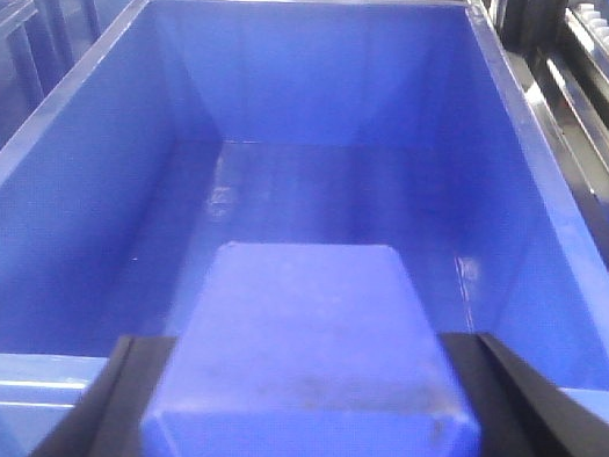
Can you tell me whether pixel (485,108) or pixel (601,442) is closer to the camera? Pixel (601,442)
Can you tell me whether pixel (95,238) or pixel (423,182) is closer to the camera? Pixel (95,238)
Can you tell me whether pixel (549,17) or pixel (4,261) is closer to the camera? Pixel (4,261)
